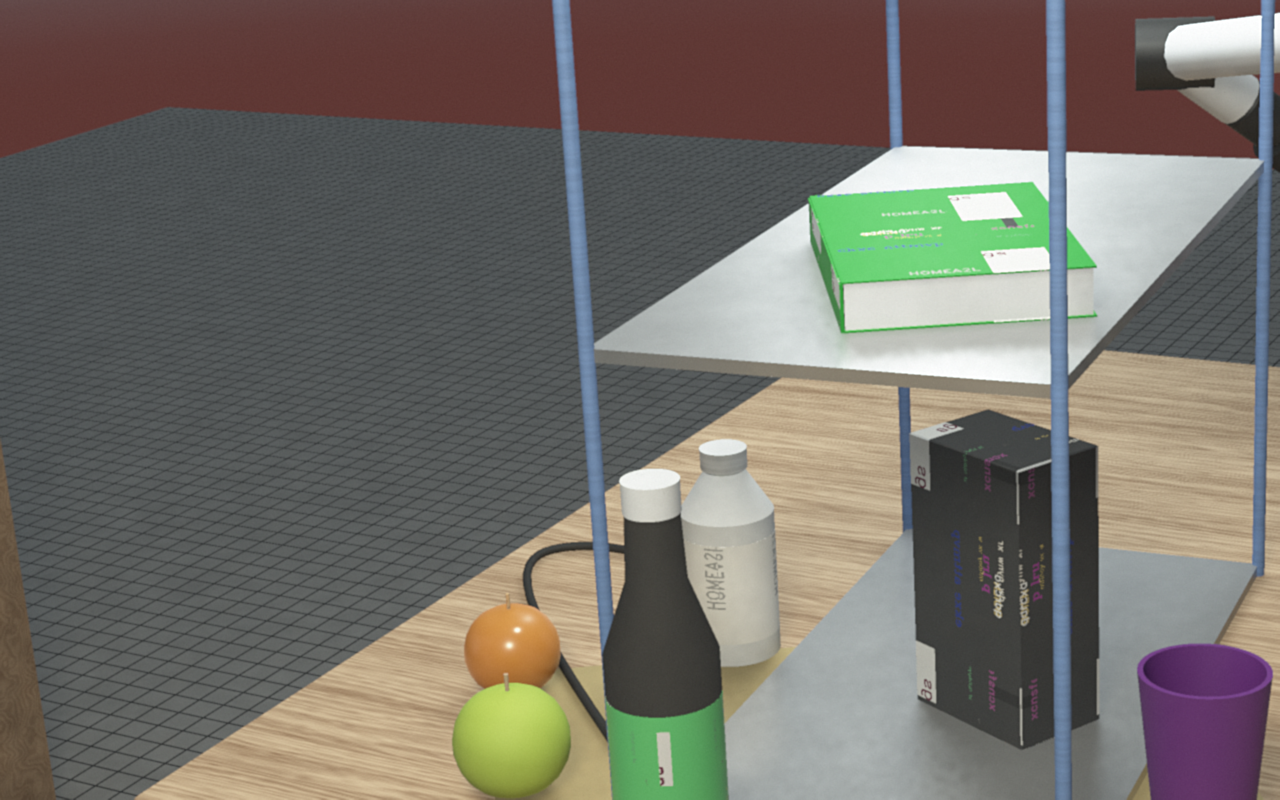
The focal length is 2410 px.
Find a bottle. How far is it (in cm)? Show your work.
Location: (661, 659)
Opposite edges: (606, 639), (713, 632)
Size in pixels = √((713 - 606)² + (639 - 632)²) = 107 px
Real size ≈ 5.4 cm
Distance = focal length × real size / size in pixels = 2410 × 5.4 / 107 = 121.6 cm
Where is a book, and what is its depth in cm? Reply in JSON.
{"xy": [942, 257], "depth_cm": 124.9}
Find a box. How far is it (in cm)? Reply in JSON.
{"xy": [1001, 575], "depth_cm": 135.6}
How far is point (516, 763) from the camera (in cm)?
134.4
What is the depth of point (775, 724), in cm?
143.0
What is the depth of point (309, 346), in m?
4.86
